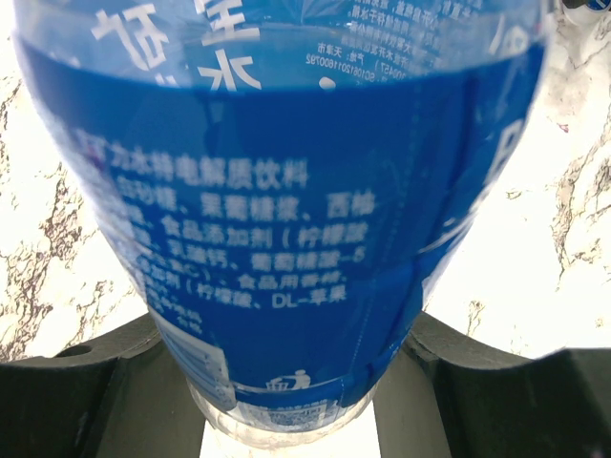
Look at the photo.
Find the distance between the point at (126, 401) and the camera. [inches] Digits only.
2.7
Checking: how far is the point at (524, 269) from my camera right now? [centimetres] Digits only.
27.9
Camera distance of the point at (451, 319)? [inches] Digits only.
10.6
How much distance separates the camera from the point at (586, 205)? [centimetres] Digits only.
28.7
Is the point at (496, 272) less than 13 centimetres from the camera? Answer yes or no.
No.
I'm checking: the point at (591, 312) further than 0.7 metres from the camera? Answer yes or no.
No.
